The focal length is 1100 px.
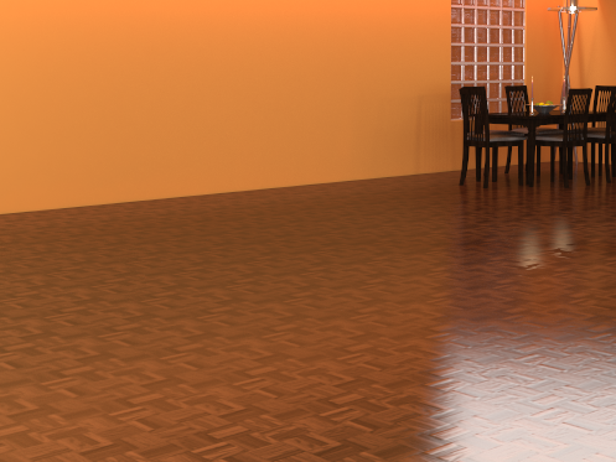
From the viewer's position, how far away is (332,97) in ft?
30.1

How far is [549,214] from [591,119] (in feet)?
7.79

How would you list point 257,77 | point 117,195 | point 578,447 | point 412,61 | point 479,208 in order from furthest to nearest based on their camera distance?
point 412,61, point 257,77, point 117,195, point 479,208, point 578,447

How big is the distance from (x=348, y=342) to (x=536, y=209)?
376 centimetres

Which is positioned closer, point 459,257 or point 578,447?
point 578,447

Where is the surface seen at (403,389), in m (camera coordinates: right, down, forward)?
(0.29, 0.48, 3.37)

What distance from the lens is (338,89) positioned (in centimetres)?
921

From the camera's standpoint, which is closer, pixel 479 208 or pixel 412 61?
pixel 479 208

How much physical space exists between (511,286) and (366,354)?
1303 mm

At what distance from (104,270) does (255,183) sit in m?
3.46

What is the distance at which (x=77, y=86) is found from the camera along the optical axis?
25.4 ft

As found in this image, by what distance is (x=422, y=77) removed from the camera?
32.2ft

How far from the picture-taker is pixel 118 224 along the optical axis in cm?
695

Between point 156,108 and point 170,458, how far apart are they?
5.55 metres

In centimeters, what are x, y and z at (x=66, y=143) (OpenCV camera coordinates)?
(-165, -61, 773)

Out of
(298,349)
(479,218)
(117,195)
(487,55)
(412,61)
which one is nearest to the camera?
(298,349)

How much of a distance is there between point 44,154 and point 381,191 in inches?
100

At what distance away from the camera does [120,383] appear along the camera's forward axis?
11.5 ft

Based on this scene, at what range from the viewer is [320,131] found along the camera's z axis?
9134 mm

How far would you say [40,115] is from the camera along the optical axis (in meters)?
7.59

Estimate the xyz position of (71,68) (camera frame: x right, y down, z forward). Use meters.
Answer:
(-1.62, -1.12, 7.69)

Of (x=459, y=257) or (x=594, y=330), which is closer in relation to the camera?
(x=594, y=330)

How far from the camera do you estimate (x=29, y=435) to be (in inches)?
120
